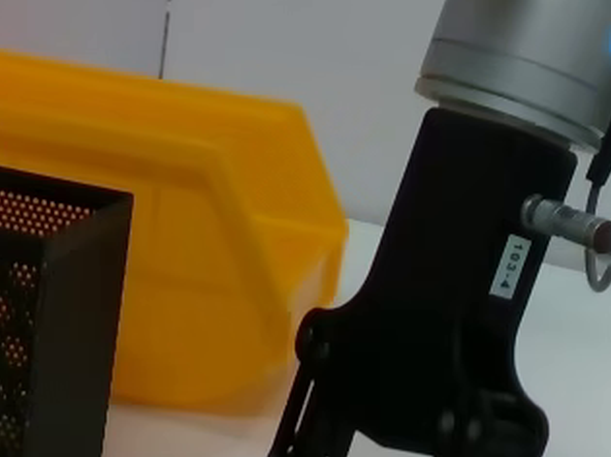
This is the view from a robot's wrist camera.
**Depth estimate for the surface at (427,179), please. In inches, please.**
13.2in

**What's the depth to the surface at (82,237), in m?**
0.380m

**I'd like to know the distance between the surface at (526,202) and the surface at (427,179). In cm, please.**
2.9cm

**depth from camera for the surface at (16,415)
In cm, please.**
37.1cm

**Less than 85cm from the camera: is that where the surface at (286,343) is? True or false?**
true

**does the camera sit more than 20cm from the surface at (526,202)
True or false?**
true

